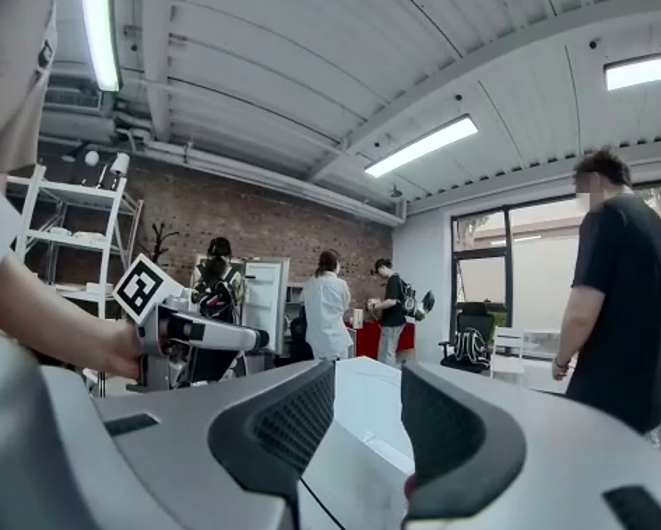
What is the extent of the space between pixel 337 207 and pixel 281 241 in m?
1.082

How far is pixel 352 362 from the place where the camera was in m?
0.663

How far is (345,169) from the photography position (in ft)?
9.590

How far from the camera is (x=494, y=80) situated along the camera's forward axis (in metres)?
1.014

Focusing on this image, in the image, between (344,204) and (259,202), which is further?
(344,204)

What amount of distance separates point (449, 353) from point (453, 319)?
582mm

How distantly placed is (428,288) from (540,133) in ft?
9.246

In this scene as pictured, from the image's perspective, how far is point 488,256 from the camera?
270.6cm

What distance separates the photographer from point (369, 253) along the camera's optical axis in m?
3.805

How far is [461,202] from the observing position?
2.994 meters

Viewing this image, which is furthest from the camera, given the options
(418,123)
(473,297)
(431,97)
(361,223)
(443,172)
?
(361,223)

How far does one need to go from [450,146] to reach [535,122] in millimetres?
976

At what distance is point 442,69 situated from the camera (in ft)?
3.596

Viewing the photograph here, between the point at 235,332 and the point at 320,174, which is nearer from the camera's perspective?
the point at 235,332

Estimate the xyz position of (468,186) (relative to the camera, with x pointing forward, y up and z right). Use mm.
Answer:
(2700, 1235, 2113)

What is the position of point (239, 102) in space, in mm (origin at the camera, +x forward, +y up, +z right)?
(1764, 1590, -968)

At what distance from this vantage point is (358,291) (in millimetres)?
3637

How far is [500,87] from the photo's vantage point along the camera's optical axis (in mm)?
1045

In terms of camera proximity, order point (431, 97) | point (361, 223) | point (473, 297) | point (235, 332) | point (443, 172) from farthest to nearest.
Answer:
point (361, 223) > point (473, 297) > point (443, 172) > point (431, 97) > point (235, 332)

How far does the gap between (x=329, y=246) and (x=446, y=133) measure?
2355 mm

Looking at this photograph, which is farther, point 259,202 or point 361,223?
point 361,223

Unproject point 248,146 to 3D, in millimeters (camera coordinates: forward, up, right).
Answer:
(2505, 1519, -1114)

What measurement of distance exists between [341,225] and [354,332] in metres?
1.745
